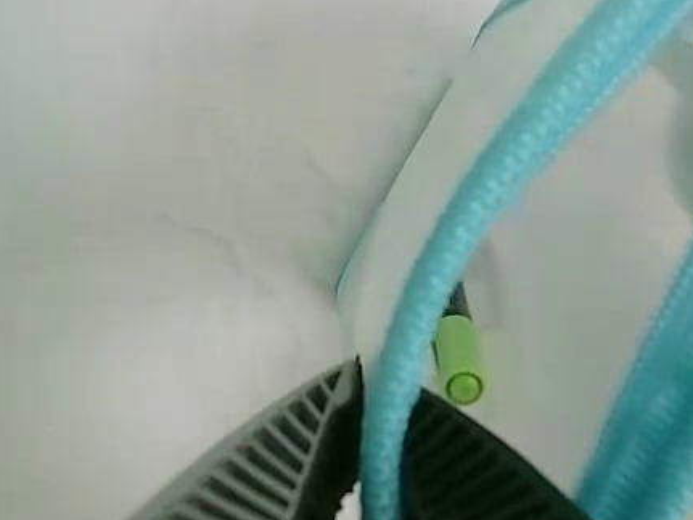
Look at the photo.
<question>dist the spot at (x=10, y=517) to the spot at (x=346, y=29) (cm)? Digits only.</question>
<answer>24.6</answer>
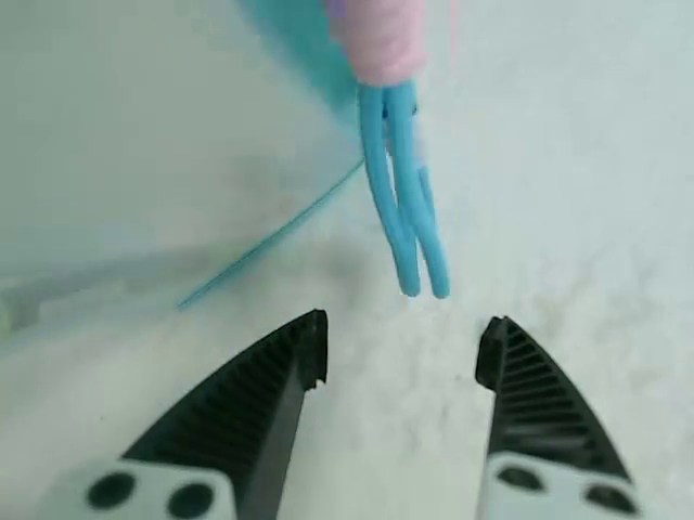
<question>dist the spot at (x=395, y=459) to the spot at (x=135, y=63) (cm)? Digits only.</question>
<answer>25.0</answer>
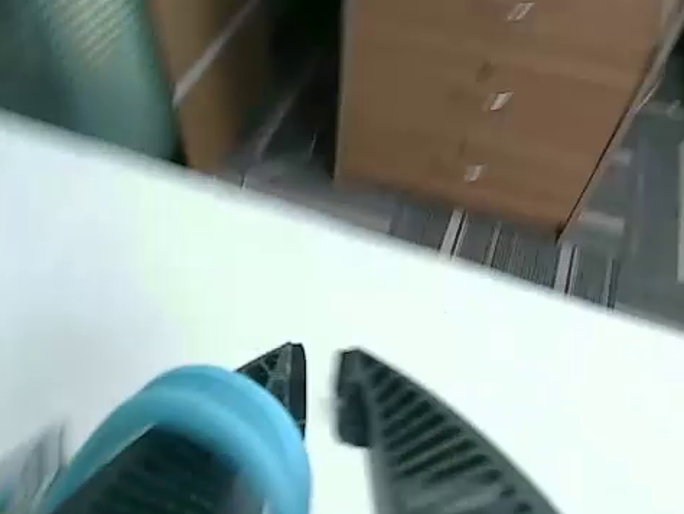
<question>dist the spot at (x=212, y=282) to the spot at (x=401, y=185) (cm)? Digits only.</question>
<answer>116.4</answer>
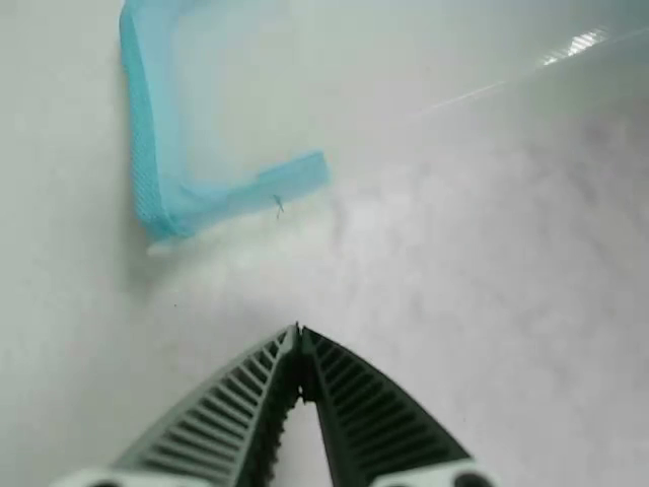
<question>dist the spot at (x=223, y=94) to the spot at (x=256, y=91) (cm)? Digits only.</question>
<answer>1.6</answer>
